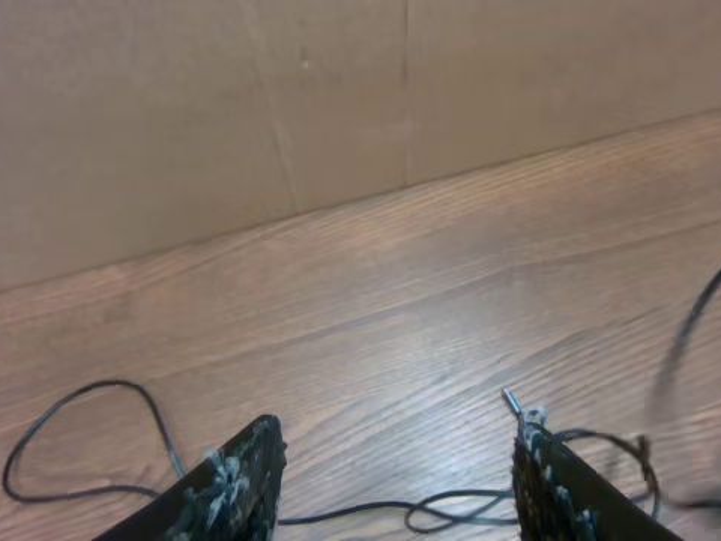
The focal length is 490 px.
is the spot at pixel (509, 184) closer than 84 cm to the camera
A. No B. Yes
B. Yes
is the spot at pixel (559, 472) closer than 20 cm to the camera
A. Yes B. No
A. Yes
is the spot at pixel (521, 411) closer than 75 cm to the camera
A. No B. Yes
B. Yes
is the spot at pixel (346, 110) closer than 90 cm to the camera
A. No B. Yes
B. Yes
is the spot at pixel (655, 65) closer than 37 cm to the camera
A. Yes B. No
B. No
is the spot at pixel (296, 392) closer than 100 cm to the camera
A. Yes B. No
A. Yes
